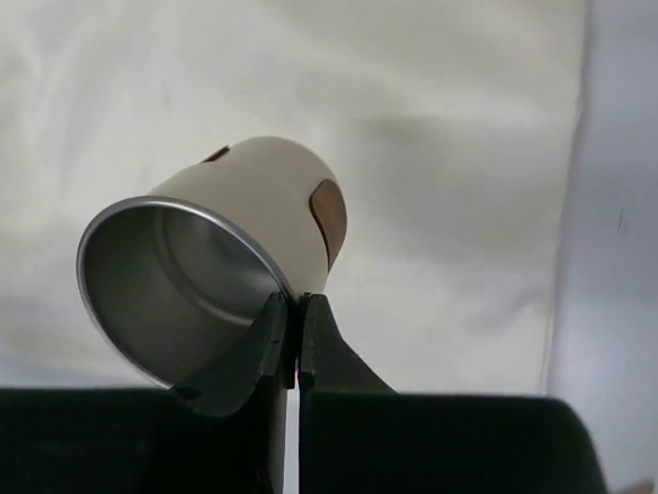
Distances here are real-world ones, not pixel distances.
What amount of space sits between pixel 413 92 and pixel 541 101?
0.071 m

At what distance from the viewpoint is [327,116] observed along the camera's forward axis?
0.301 metres

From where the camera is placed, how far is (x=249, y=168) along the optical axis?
152 mm

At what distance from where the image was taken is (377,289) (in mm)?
325

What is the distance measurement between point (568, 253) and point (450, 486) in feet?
0.969

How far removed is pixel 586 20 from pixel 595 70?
0.087ft

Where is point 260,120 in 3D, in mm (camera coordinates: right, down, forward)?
(-45, -83, 313)

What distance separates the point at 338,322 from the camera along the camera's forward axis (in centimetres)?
33.9

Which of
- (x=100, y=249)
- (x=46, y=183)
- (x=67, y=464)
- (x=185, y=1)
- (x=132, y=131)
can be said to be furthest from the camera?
(x=46, y=183)

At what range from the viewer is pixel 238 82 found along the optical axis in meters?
0.311

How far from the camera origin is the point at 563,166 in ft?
0.891

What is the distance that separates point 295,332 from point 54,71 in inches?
13.49

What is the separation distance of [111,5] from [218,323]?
0.260 metres

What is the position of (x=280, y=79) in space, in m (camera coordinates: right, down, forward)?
(-0.031, -0.106, 0.303)

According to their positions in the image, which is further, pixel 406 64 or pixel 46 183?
pixel 46 183

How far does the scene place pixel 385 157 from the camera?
0.299 m

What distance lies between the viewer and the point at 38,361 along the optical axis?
0.435 m

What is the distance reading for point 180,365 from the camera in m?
0.169

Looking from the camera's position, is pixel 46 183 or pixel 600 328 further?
pixel 46 183

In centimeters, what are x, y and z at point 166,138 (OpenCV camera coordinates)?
(-11.5, -7.7, 33.4)

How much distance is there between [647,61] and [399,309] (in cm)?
19.9

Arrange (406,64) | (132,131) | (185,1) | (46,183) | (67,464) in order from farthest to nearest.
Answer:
(46,183)
(132,131)
(185,1)
(406,64)
(67,464)

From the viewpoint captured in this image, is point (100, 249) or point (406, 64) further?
point (406, 64)
